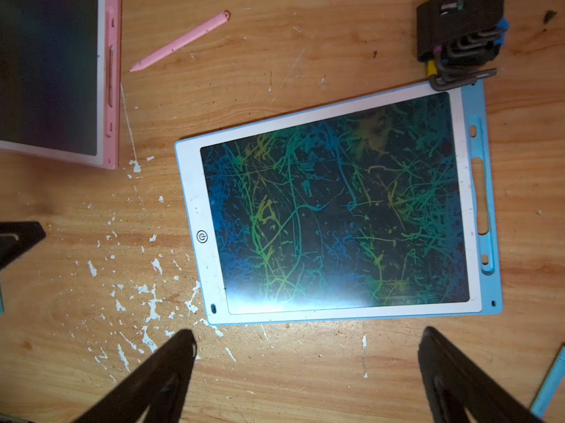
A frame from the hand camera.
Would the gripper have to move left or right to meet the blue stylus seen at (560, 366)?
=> Right.
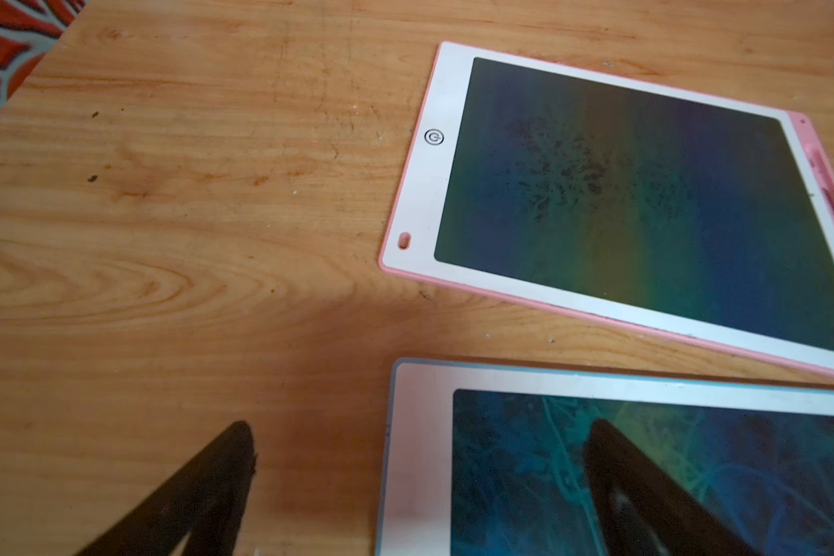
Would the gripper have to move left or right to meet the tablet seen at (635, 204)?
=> Right.
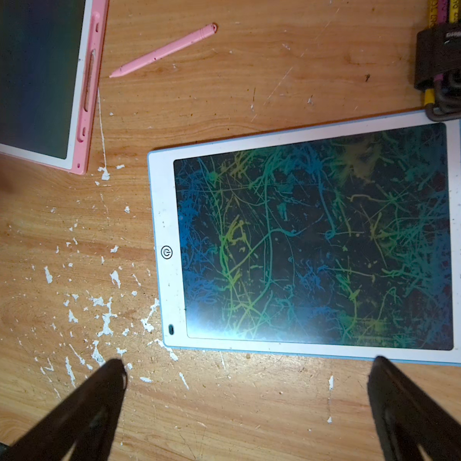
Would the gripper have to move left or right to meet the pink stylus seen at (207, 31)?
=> Left.
